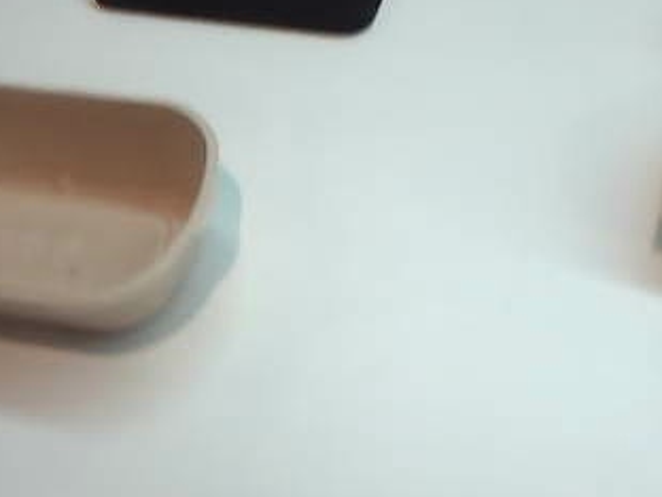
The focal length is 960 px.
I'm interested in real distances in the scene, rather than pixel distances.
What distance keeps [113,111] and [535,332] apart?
210mm

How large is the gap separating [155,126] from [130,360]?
104 mm

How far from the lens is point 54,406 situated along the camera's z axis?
402mm

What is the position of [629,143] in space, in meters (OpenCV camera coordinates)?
(0.140, -0.049, 0.444)

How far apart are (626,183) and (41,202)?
273 millimetres

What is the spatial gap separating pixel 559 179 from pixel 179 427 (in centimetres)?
19.9

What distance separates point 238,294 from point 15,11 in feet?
0.812

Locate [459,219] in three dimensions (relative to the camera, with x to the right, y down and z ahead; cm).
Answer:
(5.8, -1.3, 43.1)

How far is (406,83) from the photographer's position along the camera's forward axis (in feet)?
1.594

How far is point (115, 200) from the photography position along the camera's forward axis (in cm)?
46.1

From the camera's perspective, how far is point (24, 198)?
47.0 cm

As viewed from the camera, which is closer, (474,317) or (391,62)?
(474,317)

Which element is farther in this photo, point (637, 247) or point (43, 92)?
point (43, 92)

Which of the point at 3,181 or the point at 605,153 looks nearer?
the point at 605,153

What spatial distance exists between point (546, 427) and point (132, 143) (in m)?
0.223

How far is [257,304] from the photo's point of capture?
1.373ft

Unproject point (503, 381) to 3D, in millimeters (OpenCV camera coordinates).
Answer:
(69, 53, 381)

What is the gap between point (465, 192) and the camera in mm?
440

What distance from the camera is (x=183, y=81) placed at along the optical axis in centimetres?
50.7

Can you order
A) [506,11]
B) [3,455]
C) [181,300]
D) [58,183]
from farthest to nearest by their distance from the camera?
[506,11] > [58,183] > [181,300] > [3,455]

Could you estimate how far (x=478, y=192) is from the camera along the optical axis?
0.438 m

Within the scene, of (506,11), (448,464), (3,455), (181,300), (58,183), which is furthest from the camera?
(506,11)

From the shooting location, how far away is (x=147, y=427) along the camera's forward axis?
0.391m
